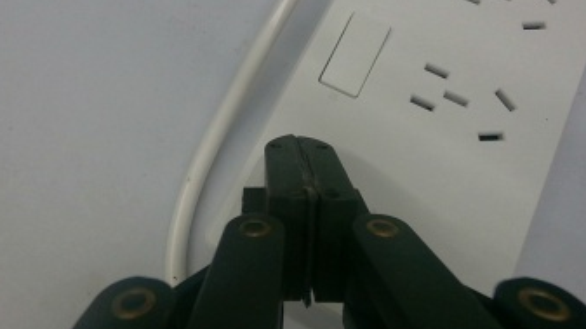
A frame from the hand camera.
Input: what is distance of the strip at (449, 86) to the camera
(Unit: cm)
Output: about 12.1 cm
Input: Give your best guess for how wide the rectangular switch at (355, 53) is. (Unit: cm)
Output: about 1.3 cm
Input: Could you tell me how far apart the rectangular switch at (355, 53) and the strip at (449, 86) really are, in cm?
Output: about 3.2 cm
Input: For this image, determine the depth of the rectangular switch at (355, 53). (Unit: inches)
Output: about 4.9 in
